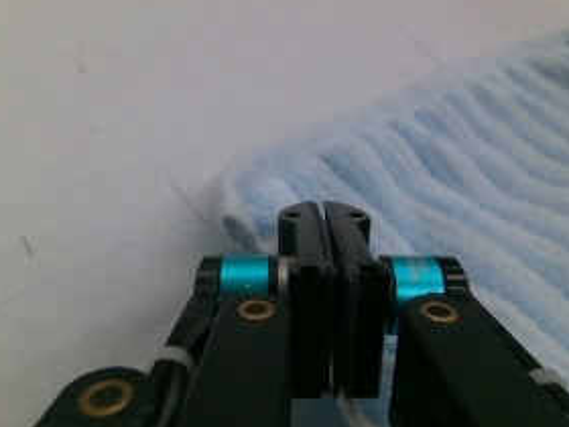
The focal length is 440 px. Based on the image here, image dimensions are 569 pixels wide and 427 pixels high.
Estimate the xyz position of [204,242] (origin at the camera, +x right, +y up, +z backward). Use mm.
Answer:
(-22, -8, -122)

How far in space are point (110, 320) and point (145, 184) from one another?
4.3cm

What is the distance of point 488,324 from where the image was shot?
0.245ft

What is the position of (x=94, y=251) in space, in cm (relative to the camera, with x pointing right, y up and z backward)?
(-4.9, -1.0, -11.3)

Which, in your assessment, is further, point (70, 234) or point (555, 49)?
point (555, 49)

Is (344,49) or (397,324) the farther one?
(344,49)

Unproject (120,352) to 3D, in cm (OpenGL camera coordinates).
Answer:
(-3.8, -3.2, -10.0)

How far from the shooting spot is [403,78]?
0.198 meters

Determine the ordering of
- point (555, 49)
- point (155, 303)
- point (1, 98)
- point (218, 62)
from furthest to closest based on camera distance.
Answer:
point (555, 49) > point (218, 62) > point (1, 98) > point (155, 303)

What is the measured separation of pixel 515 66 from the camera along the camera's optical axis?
22.2 centimetres

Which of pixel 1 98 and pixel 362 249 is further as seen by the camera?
pixel 1 98

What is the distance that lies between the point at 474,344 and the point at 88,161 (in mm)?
113

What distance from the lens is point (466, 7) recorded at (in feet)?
0.857

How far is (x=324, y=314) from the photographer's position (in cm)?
8.0

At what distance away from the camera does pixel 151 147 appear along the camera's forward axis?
0.138 meters

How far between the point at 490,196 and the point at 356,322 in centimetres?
11.0

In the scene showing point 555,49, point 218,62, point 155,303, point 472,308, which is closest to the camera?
point 472,308

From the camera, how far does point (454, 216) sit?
0.485 ft

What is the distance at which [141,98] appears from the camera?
149mm

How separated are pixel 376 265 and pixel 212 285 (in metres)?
0.031

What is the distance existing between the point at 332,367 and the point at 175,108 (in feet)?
0.341

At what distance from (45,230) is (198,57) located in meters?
0.091

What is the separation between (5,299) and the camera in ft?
0.329
